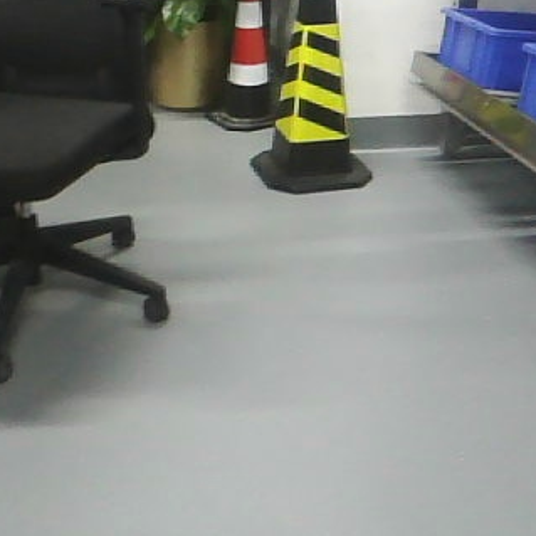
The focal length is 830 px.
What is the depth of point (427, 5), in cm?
259.1
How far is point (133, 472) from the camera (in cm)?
139.1
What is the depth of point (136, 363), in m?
1.688
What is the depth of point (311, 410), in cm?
151.5
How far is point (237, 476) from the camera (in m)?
1.360
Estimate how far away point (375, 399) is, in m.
1.551
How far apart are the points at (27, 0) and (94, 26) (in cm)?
18.4
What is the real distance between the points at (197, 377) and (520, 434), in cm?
59.4
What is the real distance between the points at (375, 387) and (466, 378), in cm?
17.1
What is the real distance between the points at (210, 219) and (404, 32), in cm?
91.8
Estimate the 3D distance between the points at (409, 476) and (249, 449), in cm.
26.9
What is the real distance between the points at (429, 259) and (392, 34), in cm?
86.9
